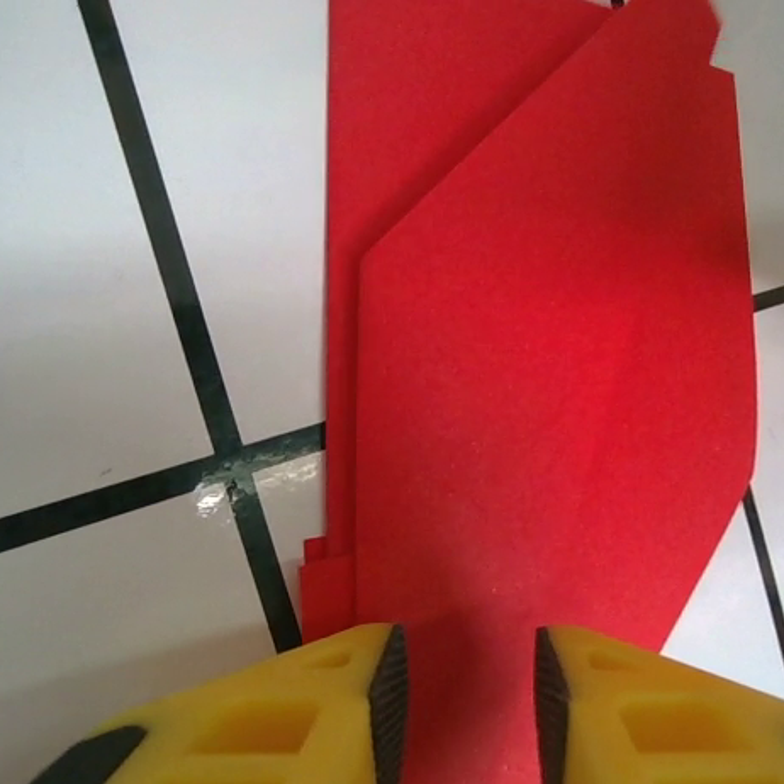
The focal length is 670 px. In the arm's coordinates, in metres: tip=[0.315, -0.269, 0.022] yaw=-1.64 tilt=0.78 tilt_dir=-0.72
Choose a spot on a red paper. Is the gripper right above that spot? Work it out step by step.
Red paper: at (557, 403)
Going straight down, the gripper lands at: (439, 643)
Error right in the picture ≈ 0.023 m
Error up in the picture ≈ 0.039 m
Picture right, in the arm's axes = (cos(yaw), sin(yaw)) = (cos(-1.64), sin(-1.64)) = (-0.069, -0.998)
Picture up, in the arm's axes = (-sin(yaw), cos(yaw)) = (0.998, -0.069)
Move = error right × picture right + error up × picture up = 0.023 × (-0.069, -0.998) + 0.039 × (0.998, -0.069) = (0.037, -0.026) m
Target = tip + move = (0.315, -0.269) + (0.037, -0.026) = (0.352, -0.295) m
Length of the move = √(0.037² + (-0.026)²) = 0.045 m
Lined up (within 0.02 m)? 0.045 ≥ 0.02, so no
